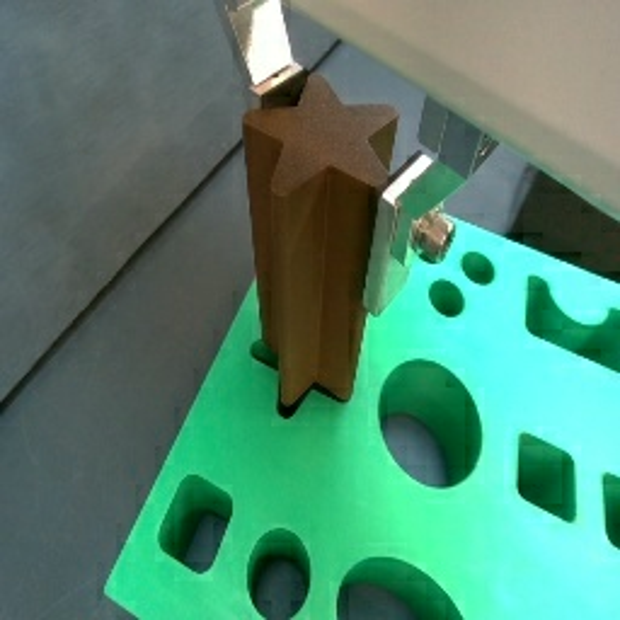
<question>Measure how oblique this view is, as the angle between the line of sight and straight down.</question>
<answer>38 deg.</answer>
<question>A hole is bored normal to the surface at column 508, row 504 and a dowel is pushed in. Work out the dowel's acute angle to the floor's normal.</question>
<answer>1 deg.</answer>
